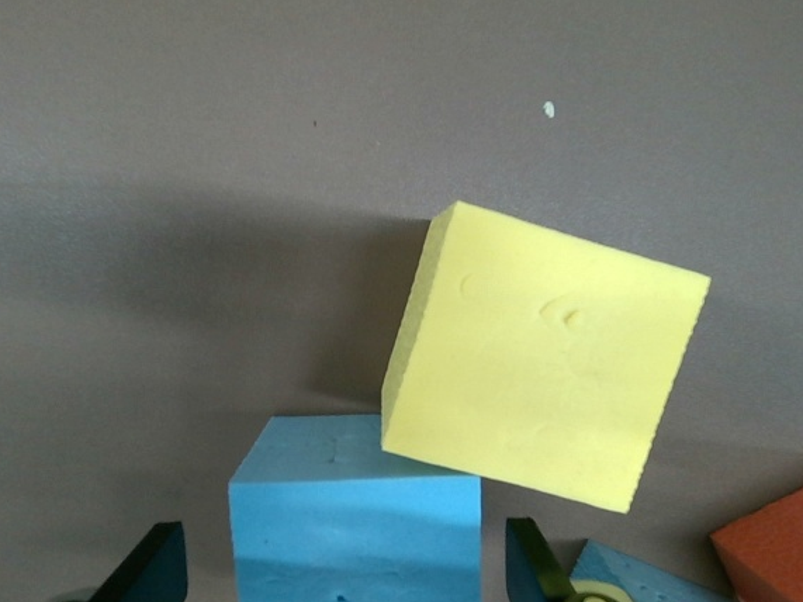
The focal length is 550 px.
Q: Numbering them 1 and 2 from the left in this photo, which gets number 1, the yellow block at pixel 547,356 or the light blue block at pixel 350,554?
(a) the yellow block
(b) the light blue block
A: (b) the light blue block
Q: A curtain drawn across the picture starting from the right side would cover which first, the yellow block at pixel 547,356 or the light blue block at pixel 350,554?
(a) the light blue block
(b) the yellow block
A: (b) the yellow block
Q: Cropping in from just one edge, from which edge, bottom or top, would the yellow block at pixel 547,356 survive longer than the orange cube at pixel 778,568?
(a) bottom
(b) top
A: (a) bottom
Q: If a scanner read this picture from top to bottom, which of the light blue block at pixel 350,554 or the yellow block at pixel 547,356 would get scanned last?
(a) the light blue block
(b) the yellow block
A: (a) the light blue block
